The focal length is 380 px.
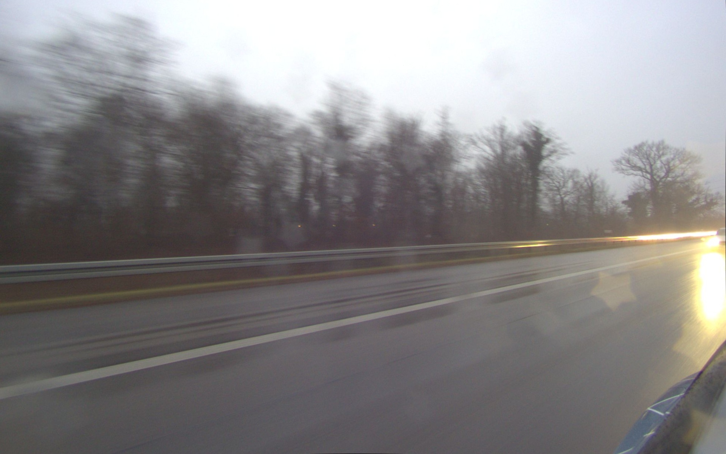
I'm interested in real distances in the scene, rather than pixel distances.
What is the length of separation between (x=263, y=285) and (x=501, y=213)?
52.5m

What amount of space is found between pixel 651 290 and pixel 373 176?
91.8 feet

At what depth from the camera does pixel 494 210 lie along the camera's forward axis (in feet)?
163

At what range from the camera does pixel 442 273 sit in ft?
38.1

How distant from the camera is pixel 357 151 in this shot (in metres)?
35.6

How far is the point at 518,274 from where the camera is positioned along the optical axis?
11.4 meters

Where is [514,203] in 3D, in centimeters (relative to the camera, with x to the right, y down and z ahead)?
(2311, -269, 5570)

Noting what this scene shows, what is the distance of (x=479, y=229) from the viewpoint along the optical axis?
34359 millimetres

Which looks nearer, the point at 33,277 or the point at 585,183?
the point at 33,277

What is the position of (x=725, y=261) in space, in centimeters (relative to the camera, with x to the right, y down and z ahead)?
(1532, 158, 1565)

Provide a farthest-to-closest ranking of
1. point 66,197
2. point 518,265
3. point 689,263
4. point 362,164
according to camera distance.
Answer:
point 362,164, point 66,197, point 689,263, point 518,265

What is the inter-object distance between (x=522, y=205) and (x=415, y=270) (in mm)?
48850

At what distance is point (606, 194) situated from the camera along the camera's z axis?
67908 millimetres

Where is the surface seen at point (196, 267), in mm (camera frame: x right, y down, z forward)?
(-3719, 997, 8651)

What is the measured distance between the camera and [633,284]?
9.53 m

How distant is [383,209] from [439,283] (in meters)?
21.6

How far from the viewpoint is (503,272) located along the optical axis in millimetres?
11838

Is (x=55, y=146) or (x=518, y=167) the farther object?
(x=518, y=167)

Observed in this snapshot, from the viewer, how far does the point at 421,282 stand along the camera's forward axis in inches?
386

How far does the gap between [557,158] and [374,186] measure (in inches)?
1534

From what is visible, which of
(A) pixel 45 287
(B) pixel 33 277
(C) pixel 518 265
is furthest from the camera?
(C) pixel 518 265

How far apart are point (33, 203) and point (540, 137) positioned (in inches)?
2376

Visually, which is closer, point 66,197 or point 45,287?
point 45,287
